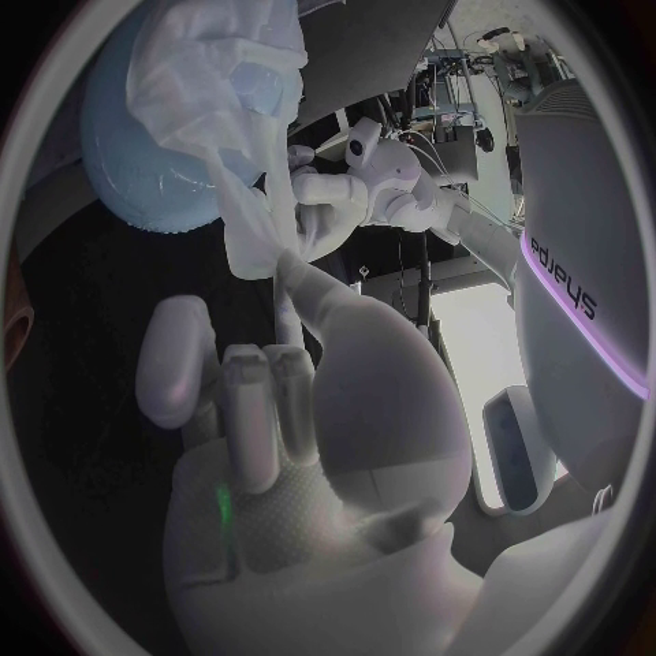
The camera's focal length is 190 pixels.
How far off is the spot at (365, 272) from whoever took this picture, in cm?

277.7 centimetres from the camera.

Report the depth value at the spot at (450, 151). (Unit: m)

It's about 0.865 metres away.

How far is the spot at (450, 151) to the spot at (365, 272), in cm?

My estimate is 194.6 centimetres.

